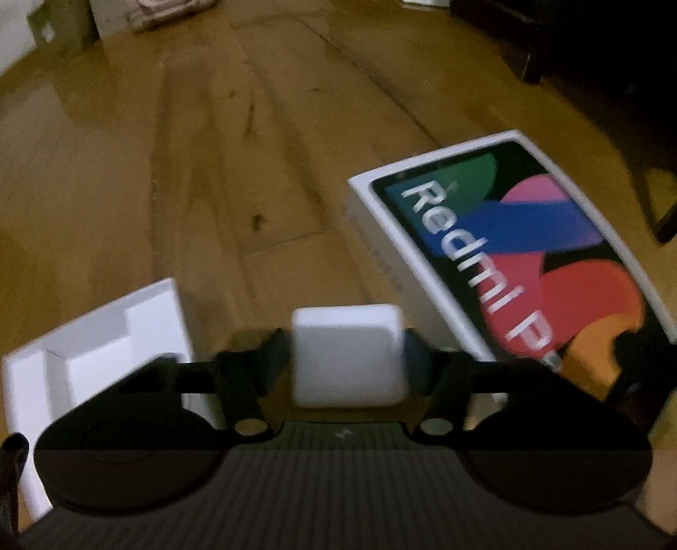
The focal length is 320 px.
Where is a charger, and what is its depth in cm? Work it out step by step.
Position in the image: (348, 353)
Edges: (346, 306), (350, 407)
Size in the image = √((350 - 346)² + (407 - 306)²) = 101 px
Physical size ≈ 5.1 cm
Depth = focal length × physical size / size in the image = 320 × 5.1 / 101 = 16.2 cm
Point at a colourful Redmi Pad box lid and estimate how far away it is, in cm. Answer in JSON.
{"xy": [520, 254], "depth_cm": 17.3}
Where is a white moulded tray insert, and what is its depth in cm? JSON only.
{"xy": [97, 351], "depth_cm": 16.8}
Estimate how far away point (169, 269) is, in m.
0.21
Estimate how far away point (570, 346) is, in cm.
14.2
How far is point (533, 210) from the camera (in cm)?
19.3
